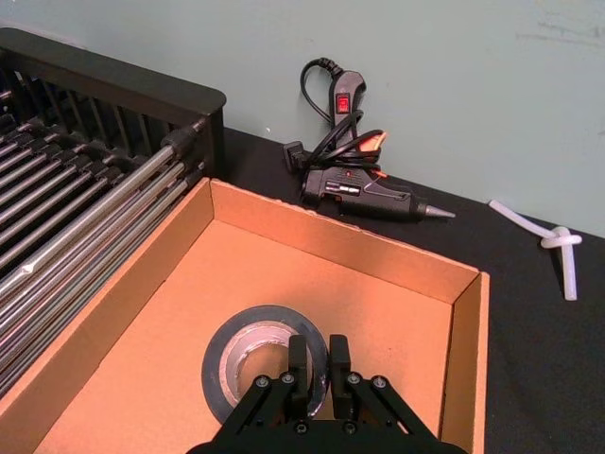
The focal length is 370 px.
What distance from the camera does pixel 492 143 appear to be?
0.295m

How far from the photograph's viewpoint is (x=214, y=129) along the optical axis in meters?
0.249

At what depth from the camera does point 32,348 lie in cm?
17.4

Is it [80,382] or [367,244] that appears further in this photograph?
[367,244]

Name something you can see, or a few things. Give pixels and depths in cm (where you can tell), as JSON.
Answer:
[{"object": "brown box", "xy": [333, 242], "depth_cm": 26.1}, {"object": "silver tape", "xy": [248, 365]}, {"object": "white strip", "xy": [560, 242], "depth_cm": 28.5}]

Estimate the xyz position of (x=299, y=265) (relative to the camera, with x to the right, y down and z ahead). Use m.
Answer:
(-0.004, 0.024, 0.270)

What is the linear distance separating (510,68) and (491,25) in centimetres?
3.3

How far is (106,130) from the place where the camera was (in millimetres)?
299

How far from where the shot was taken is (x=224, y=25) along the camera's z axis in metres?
0.312

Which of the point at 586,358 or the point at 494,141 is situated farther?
the point at 494,141

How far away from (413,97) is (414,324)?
0.572 ft

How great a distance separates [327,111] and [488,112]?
129 mm

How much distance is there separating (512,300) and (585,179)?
4.55 inches

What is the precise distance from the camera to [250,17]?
29.9 centimetres

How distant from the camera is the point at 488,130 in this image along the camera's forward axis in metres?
0.289

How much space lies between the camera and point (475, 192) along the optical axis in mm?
331

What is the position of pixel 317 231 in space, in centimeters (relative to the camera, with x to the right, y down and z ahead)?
(0.8, -0.1, 26.0)

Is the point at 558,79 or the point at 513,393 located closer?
the point at 513,393
